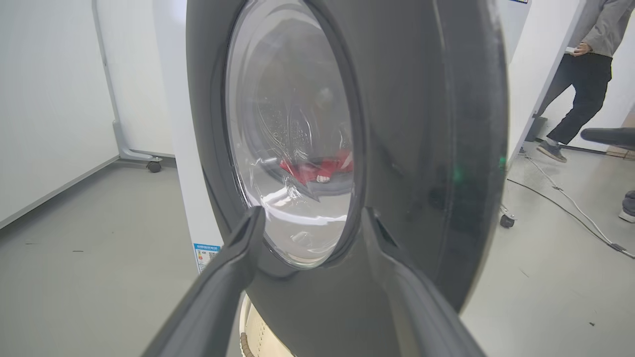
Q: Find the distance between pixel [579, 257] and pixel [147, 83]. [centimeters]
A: 178.6 centimeters.
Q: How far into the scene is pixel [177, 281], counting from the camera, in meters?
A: 0.622 meters.
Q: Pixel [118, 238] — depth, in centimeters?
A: 73.3 centimeters.
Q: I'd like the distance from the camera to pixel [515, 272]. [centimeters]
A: 77.1 centimeters.
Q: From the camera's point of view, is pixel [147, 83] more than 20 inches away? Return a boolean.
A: True
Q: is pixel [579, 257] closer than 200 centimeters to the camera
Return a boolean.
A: True
